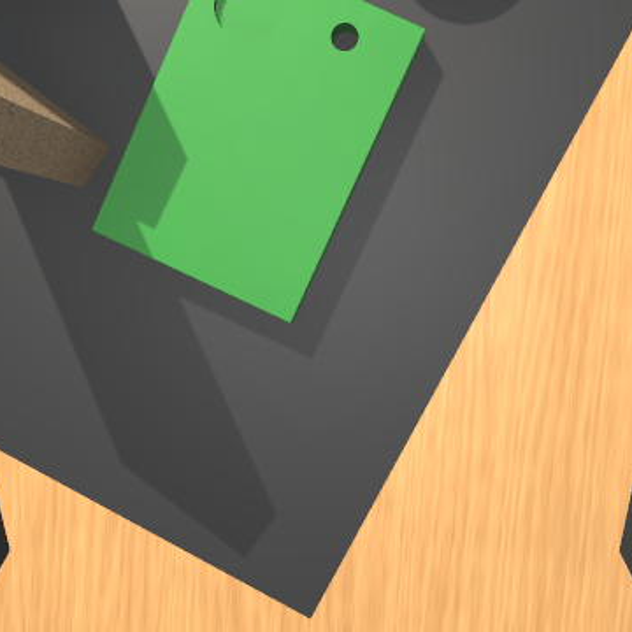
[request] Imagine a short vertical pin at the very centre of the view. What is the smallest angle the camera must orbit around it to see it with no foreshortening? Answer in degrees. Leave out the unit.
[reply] 84
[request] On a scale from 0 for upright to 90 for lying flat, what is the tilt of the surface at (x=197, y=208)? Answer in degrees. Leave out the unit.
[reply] 90
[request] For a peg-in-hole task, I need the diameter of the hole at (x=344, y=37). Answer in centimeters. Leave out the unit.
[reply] 1.6
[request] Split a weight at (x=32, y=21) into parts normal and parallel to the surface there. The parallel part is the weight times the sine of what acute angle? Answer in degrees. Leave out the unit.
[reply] 0
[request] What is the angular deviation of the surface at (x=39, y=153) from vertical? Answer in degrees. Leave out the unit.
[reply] 0
